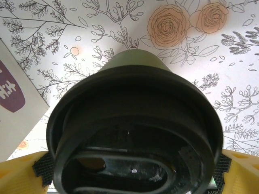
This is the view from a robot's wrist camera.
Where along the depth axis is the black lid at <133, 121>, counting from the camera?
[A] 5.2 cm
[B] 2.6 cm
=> A
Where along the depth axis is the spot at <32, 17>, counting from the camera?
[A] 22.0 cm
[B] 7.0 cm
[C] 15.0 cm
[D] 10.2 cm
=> C
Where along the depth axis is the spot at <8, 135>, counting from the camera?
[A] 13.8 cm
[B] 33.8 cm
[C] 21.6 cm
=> A
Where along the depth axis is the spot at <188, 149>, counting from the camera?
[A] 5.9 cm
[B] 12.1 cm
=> A
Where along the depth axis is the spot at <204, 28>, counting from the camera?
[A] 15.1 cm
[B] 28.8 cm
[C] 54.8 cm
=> A
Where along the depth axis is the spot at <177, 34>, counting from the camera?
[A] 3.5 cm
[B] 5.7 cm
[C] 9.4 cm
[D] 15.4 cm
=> D
